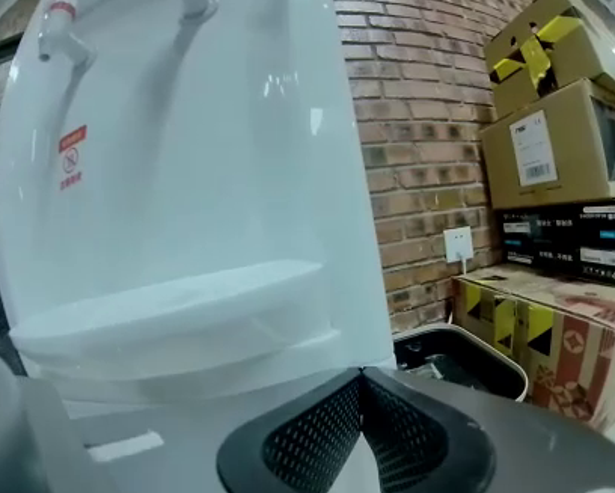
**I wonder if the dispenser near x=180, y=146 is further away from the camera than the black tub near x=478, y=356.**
no

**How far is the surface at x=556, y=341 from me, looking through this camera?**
7.6 inches.

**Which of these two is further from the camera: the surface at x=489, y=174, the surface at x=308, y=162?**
The surface at x=489, y=174 is the farther one.

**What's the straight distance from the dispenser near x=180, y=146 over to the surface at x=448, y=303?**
They're about 24.7 inches apart.

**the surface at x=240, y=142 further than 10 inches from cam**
no

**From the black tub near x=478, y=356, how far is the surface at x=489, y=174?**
Straight line: 18.6 inches.

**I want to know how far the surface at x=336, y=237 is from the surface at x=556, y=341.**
The distance is about 15.3 inches.

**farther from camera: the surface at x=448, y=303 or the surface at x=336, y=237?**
The surface at x=448, y=303 is more distant.

